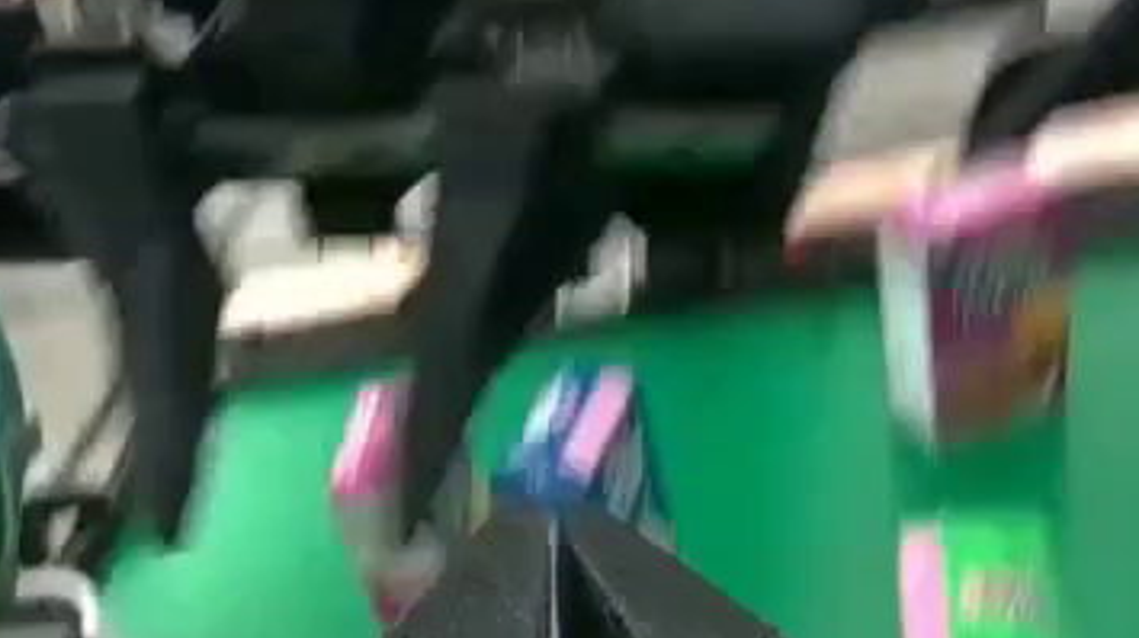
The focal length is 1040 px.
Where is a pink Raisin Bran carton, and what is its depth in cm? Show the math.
Location: (976, 293)
Edge pixels: (963, 177), (988, 429)
Span in the image = √((988 − 963)² + (429 − 177)²) = 253 px
Physical span ≈ 12.6 cm
Distance = focal length × physical span ÷ span in the image = 1040 × 12.6 ÷ 253 = 51.8 cm
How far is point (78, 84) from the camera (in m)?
0.189
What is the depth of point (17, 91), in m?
0.194
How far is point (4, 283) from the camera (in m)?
3.767
